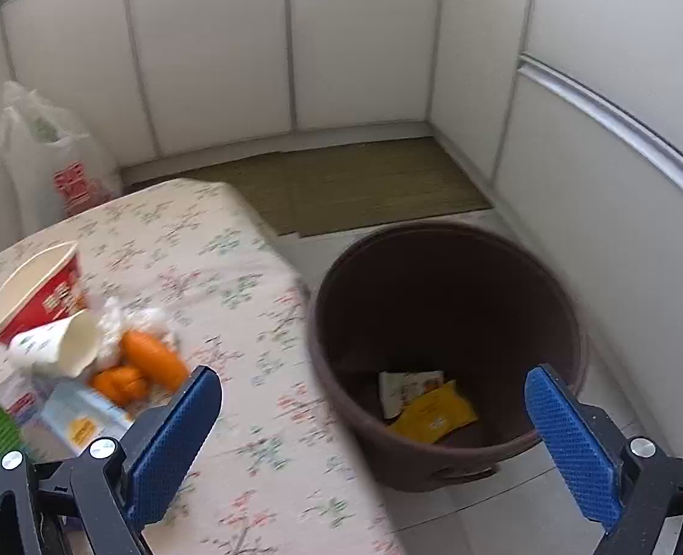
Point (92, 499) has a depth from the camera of 2 in.
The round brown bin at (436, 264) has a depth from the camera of 17 in.
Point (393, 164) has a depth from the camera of 41 in.
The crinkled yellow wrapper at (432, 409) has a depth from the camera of 20 in.
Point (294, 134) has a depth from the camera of 41 in.
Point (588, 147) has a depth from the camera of 19 in.
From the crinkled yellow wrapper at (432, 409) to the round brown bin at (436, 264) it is 9 in.
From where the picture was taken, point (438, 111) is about 39 in away.
